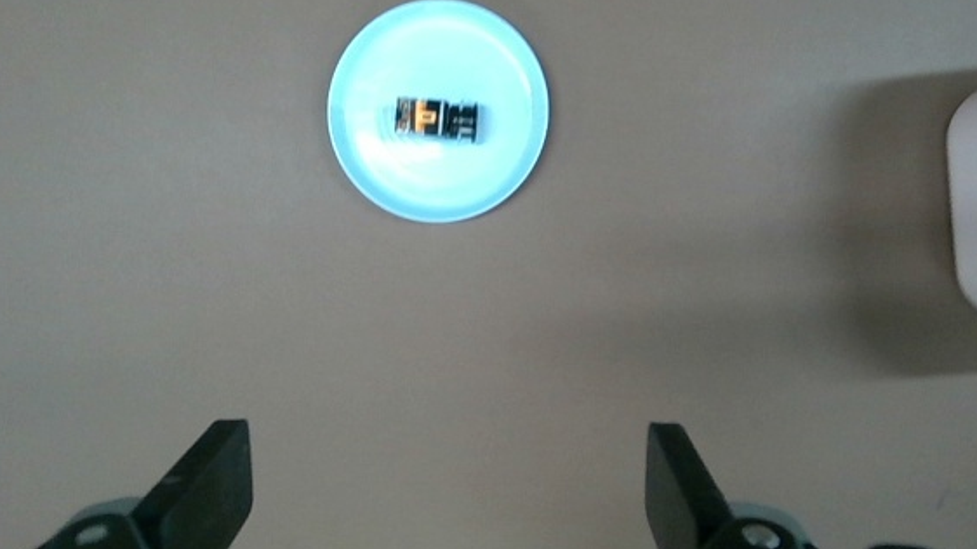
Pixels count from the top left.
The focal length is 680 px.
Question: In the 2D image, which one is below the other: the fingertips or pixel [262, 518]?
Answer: Pixel [262, 518]

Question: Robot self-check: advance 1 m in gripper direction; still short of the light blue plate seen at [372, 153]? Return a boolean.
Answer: False

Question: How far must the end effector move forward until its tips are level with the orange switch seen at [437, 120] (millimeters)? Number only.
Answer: 390

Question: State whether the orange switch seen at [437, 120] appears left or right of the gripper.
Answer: left

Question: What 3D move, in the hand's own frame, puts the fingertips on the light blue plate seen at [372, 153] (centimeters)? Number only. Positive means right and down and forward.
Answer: (-9.1, -7.0, 42.2)

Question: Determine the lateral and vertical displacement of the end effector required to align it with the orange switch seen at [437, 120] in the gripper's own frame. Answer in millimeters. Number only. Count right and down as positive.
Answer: (-33, -97)

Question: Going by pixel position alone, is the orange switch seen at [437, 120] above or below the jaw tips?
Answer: Above

